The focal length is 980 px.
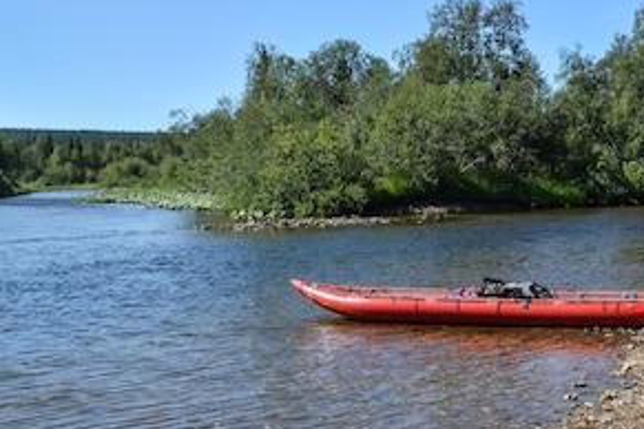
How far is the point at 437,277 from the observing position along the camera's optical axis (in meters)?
31.7

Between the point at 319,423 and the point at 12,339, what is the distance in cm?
1113

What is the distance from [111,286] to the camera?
109ft

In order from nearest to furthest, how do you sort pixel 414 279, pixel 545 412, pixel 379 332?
pixel 545 412, pixel 379 332, pixel 414 279

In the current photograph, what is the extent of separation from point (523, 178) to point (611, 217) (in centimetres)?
1605

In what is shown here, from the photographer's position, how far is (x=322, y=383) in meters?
16.9

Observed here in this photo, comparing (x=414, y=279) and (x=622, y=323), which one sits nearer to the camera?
(x=622, y=323)

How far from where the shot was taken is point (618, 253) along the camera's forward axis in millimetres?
38991

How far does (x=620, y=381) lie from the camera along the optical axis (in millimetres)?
15996

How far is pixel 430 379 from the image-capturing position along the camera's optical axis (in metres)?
17.0

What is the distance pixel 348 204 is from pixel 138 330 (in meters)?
43.8

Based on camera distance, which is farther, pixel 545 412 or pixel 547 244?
pixel 547 244

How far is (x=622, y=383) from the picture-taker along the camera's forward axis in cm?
1579

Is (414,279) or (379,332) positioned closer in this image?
(379,332)

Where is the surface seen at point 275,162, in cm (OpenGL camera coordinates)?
(-321, 358, -6816)

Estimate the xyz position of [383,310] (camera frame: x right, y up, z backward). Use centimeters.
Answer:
(146, -227, -2278)

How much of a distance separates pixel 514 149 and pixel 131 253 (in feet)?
137

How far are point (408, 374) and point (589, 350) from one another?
408cm

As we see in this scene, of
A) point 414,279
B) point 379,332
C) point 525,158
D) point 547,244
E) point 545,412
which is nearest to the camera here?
point 545,412

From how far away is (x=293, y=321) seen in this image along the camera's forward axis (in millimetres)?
24034

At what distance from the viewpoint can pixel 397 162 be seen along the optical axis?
7221cm

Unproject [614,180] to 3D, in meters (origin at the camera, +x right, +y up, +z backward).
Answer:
(23.94, 2.78, -79.73)

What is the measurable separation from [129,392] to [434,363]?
571cm
